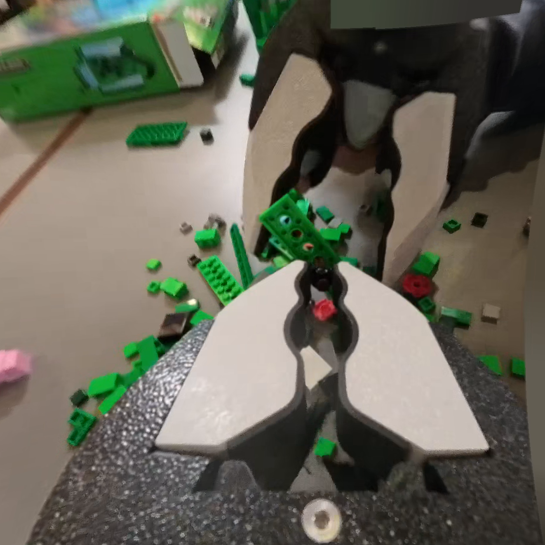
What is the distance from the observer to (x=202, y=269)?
247mm

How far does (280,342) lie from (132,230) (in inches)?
9.96

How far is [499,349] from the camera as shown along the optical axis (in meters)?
0.15

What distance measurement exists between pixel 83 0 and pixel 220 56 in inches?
9.64

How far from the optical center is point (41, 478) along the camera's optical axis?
0.19 m

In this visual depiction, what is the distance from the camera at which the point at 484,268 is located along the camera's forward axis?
0.18 metres

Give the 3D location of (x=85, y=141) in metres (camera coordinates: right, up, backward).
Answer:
(-0.215, 0.154, -0.442)

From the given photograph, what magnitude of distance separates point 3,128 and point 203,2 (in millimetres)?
327

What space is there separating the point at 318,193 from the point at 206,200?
100 mm

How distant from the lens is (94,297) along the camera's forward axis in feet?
0.87

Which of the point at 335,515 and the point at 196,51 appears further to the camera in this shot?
the point at 196,51

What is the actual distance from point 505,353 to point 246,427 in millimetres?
152

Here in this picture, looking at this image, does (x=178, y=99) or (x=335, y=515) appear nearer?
(x=335, y=515)

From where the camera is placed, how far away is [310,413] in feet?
0.54

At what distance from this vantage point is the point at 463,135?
0.457ft

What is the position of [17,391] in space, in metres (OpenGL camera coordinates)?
(-0.157, -0.076, -0.231)

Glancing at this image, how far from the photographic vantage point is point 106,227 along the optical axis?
0.32m

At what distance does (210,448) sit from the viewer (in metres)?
0.06

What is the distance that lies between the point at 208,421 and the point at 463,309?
161 mm

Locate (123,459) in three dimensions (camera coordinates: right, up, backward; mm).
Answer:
(-26, -35, -64)
